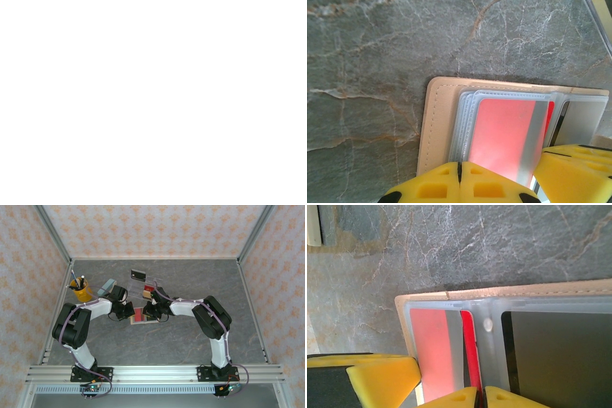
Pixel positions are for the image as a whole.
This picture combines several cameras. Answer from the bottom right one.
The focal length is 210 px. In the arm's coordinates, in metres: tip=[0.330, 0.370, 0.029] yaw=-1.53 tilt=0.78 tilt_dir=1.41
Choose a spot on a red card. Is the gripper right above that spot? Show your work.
Red card: pixel (470, 345)
Spot straight below the gripper: (495, 386)
Offset right in the picture ≈ -0.008 m
Offset up in the picture ≈ 0.020 m
Picture right, in the arm's axes = (cos(yaw), sin(yaw)) = (cos(-1.53), sin(-1.53)) = (0.041, -0.999)
Picture up, in the arm's axes = (-sin(yaw), cos(yaw)) = (0.999, 0.041)
Move = offset right * picture right + offset up * picture up = -0.008 * (0.041, -0.999) + 0.020 * (0.999, 0.041) = (0.020, 0.009) m
Target = tip + move = (0.330, 0.370) + (0.020, 0.009) = (0.350, 0.379) m
Distance to move = sqrt(0.020^2 + 0.009^2) = 0.022 m
Lined up (within 0.02 m)? 0.022 >= 0.02, so no
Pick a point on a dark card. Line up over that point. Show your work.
Dark card: pixel (575, 367)
Spot straight below the gripper: (495, 386)
Offset right in the picture ≈ 0.036 m
Offset up in the picture ≈ 0.027 m
Picture right, in the arm's axes = (cos(yaw), sin(yaw)) = (cos(-1.53), sin(-1.53)) = (0.041, -0.999)
Picture up, in the arm's axes = (-sin(yaw), cos(yaw)) = (0.999, 0.041)
Move = offset right * picture right + offset up * picture up = 0.036 * (0.041, -0.999) + 0.027 * (0.999, 0.041) = (0.028, -0.035) m
Target = tip + move = (0.330, 0.370) + (0.028, -0.035) = (0.358, 0.335) m
Distance to move = sqrt(0.028^2 + (-0.035)^2) = 0.045 m
Lined up already (within 0.02 m)? 0.045 >= 0.02, so no
